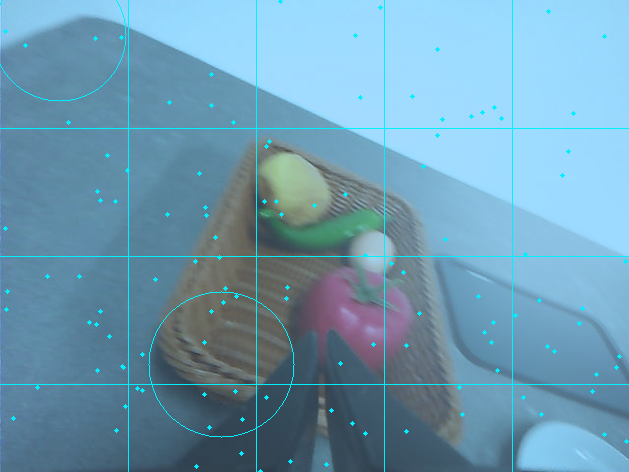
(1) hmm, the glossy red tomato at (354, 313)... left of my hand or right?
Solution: Right
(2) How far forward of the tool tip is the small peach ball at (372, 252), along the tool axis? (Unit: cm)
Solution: 28cm
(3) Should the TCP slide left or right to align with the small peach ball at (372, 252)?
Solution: Right
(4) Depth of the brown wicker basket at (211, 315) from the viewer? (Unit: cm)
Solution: 31cm
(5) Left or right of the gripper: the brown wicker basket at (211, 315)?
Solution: Left
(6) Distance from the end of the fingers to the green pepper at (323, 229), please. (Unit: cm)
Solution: 30cm
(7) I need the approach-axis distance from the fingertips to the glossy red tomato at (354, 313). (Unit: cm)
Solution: 15cm
